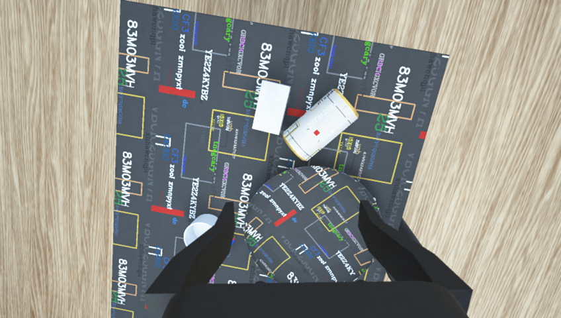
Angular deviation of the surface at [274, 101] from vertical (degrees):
90
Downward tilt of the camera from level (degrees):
75
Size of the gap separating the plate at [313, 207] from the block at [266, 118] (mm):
69
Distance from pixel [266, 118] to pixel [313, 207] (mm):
202
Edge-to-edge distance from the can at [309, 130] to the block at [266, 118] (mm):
6
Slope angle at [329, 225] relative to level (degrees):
0
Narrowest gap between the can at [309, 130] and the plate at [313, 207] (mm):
13
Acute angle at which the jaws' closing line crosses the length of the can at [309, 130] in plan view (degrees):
41
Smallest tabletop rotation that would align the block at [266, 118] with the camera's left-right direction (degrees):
77
